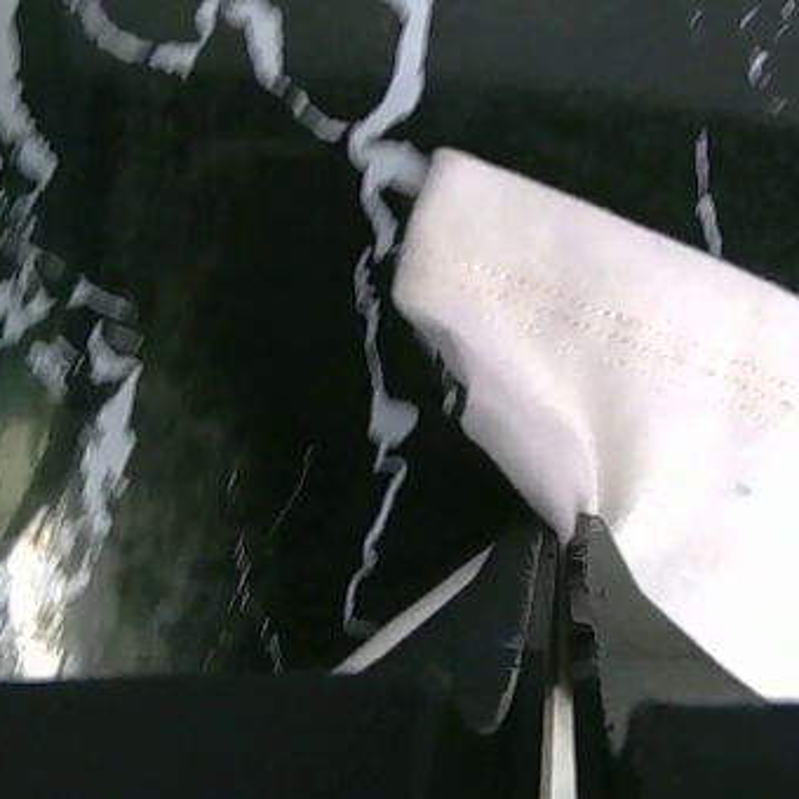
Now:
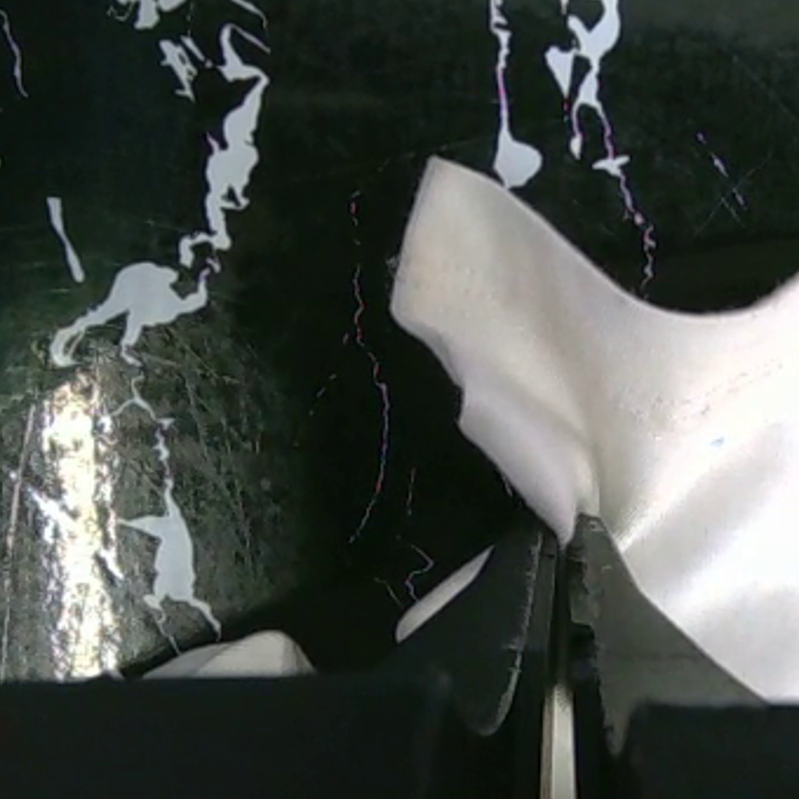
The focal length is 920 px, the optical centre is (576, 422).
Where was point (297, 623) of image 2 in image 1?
out of view
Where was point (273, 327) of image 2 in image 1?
[162, 601]
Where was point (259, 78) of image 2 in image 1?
[133, 375]
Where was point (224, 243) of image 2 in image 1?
[108, 529]
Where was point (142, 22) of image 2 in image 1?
[13, 336]
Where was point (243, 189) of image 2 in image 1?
[123, 477]
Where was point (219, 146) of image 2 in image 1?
[97, 441]
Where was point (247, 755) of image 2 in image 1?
on the gripper
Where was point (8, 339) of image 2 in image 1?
out of view
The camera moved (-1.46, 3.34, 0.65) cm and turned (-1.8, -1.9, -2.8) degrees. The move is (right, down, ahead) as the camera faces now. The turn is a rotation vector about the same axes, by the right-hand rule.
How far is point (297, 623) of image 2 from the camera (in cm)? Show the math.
Match in image 1: out of view, so can't triangulate
Estimated depth ≈ 14.6 cm
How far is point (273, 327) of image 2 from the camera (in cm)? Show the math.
Match in image 1: (162, 601)
Lens distortion: small
With the camera's turn undone = (162, 601) rotated by (1.8, 1.9, 2.8) degrees = (193, 550)
Disparity in y = 550 − 327 = 223 px
Pixels from centre = 550 − 422 = 128 px
Depth = (focal length × move down − pixels from centre × move ahead) ÷ disparity = (920 × 3.34 − 128 × 0.65) ÷ 223 = (3072.8 − 83.2) ÷ 223 = 2989.6 ÷ 223 = 13.4 cm
